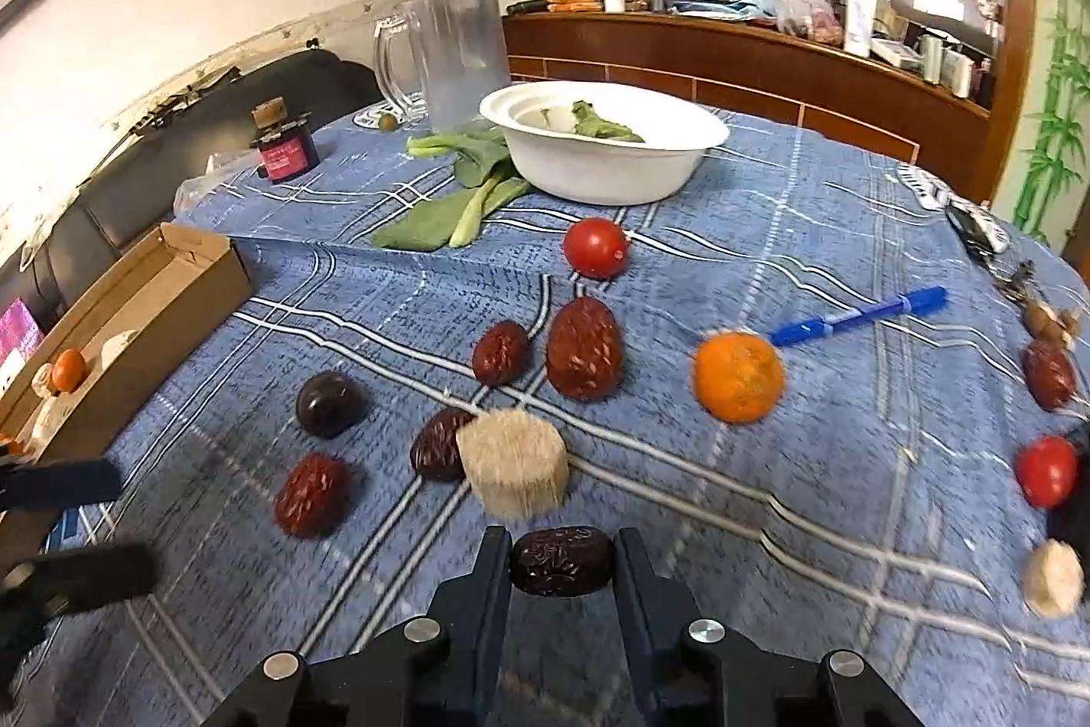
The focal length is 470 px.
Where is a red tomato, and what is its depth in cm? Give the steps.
Pixel: (595, 243)
Opposite edges: (563, 248), (629, 248)
Apparent size = 629 - 563 = 66 px
Actual size ≈ 3.1 cm
Depth = focal length × actual size / apparent size = 470 × 3.1 / 66 = 22.1 cm
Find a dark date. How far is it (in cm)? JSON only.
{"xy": [570, 561], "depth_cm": 11.1}
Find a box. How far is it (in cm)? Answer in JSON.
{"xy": [166, 309], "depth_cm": 18.9}
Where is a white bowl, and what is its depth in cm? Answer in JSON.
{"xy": [574, 167], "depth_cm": 22.9}
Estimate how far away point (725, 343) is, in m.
0.149
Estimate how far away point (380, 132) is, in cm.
42.4
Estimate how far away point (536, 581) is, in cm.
11.1
